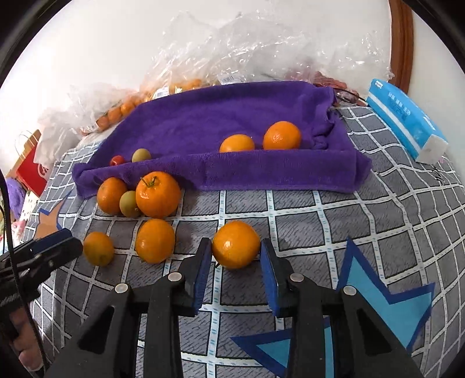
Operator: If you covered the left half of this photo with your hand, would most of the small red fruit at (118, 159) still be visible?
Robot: no
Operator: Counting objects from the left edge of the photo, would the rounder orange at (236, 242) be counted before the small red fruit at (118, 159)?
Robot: no
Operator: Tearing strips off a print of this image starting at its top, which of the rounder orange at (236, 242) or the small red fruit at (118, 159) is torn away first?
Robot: the small red fruit
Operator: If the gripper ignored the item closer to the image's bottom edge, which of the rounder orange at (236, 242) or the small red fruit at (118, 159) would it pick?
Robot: the small red fruit
